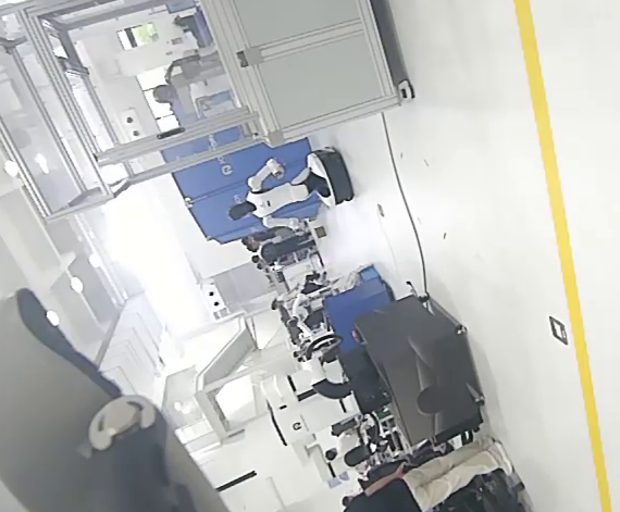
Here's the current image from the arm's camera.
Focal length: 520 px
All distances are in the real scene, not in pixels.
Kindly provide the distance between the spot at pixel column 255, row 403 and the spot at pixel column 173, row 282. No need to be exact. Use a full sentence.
The distance separating the spot at pixel column 255, row 403 and the spot at pixel column 173, row 282 is roughly 1.92 m.
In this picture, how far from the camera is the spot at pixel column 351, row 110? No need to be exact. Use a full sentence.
The distance between the lens and the spot at pixel column 351, row 110 is 2.88 m.
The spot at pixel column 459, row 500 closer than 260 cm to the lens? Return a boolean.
False
